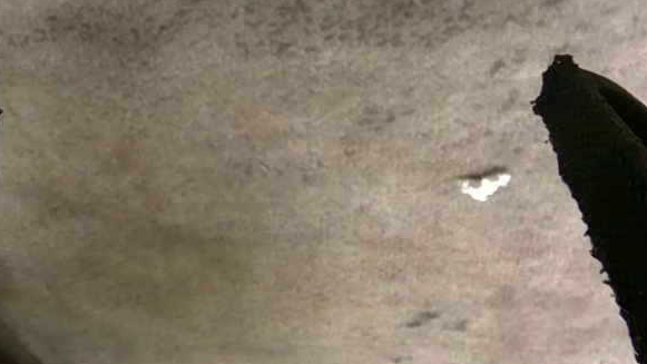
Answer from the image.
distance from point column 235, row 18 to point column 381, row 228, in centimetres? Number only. 13.6
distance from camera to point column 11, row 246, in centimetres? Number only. 34.9
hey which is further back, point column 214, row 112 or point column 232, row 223 point column 232, row 223
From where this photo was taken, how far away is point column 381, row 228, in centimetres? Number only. 33.0
